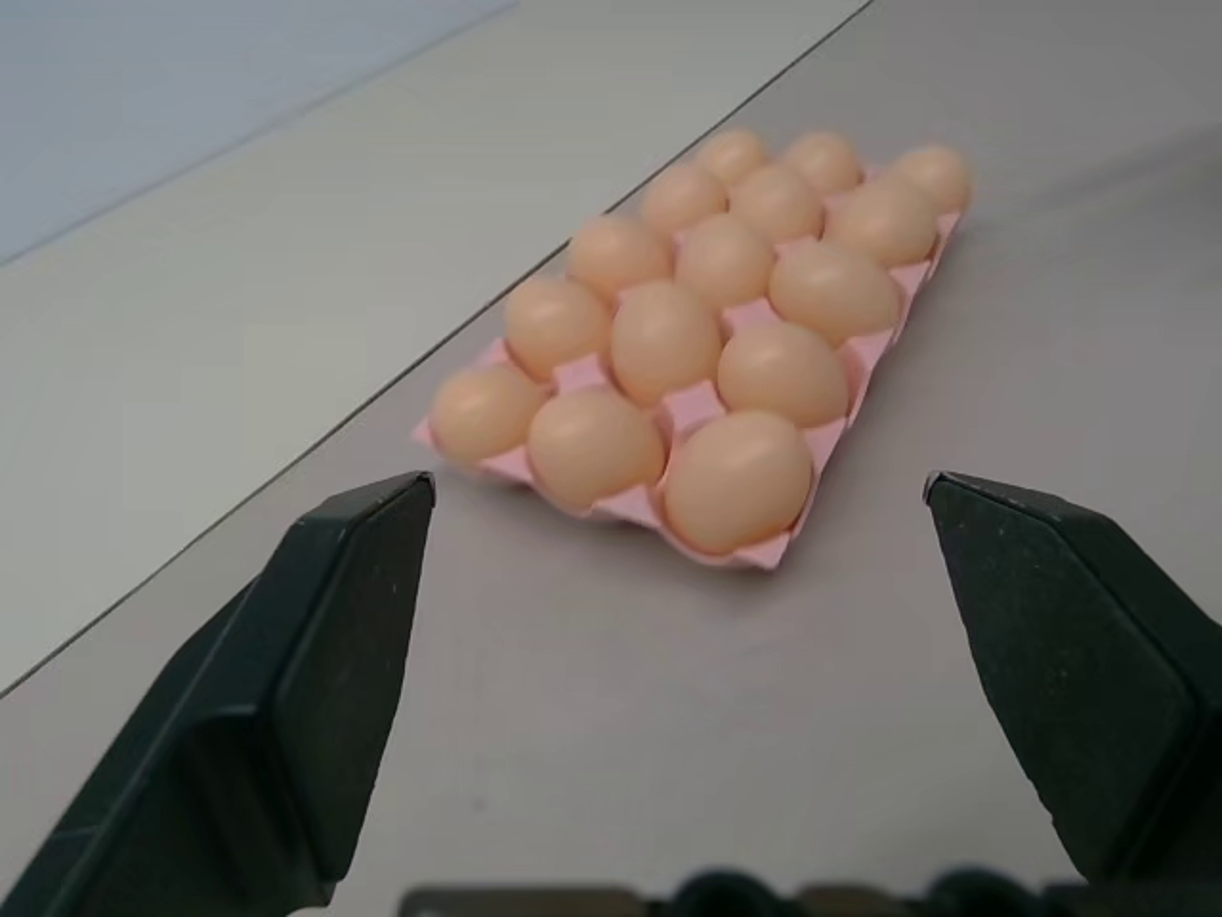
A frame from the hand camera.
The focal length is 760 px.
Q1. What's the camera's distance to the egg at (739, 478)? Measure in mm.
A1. ~212 mm

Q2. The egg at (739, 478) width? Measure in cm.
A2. ~4.5 cm

